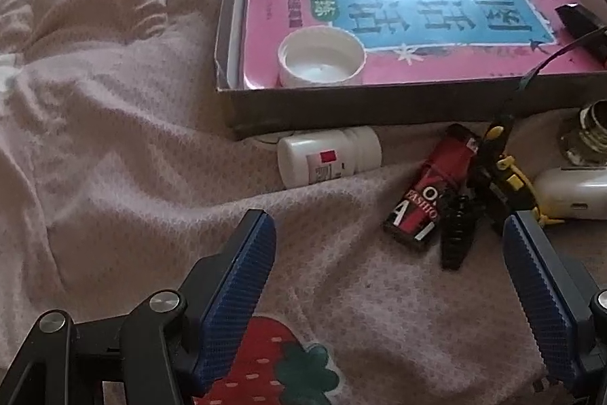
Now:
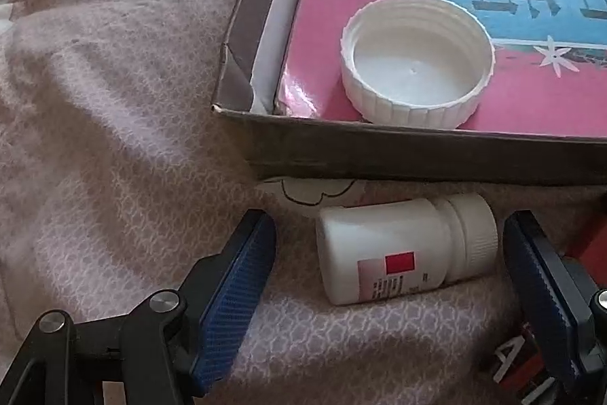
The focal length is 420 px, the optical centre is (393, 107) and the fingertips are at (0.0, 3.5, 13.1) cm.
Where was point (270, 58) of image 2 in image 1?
[233, 69]
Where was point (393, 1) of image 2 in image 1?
[304, 32]
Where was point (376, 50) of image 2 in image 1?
[298, 59]
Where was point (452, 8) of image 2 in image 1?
[340, 32]
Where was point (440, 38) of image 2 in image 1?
[334, 50]
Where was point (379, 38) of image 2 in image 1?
[299, 52]
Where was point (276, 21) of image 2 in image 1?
[233, 50]
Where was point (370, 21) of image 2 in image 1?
[292, 44]
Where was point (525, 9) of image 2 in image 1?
[386, 29]
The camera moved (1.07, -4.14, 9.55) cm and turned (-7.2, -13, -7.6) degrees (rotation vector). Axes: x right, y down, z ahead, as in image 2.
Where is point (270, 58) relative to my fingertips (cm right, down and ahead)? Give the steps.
In image 1: (233, 69)
Lens distortion: too large to triangulate
Depth by eye ~ 14.2 cm
Right of the camera = (x - centre x) * depth / focal length = (270 - 393) * 14.2 / 420 = -4.2 cm
Down from the camera = (y - centre y) * depth / focal length = (58 - 107) * 14.2 / 420 = -1.7 cm
From the fingertips = (right, down, depth) - fingertips = (-4.2, -1.7, 14.2) - (0.0, 3.5, 13.1) = (-4.2, -5.2, 1.1) cm
Between the fingers? no
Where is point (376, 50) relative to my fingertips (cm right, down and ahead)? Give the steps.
In image 1: (298, 59)
Lens distortion: small
With the camera's turn undone = (298, 59) rotated by (7.2, 13, 7.6) degrees = (404, 0)
Disparity in y = 0 - 50 = -50 px
Pixels from centre = 0 - 107 = -107 px
Depth = (focal length * move down - pixels from centre * move ahead) / disparity = (420 * (-4.14) - (-107) * 9.55) / (-50) = (-1738.8 - (-1021.85)) / (-50) = -716.95 / (-50) = 14.3 cm
Right of the camera = (x - centre x) * depth / focal length = (376 - 393) * 14.3 / 420 = -0.6 cm
Down from the camera = (y - centre y) * depth / focal length = (50 - 107) * 14.3 / 420 = -1.9 cm
From the fingertips = (right, down, depth) - fingertips = (-0.6, -1.9, 14.3) - (0.0, 3.5, 13.1) = (-0.6, -5.4, 1.2) cm
Between the fingers? no
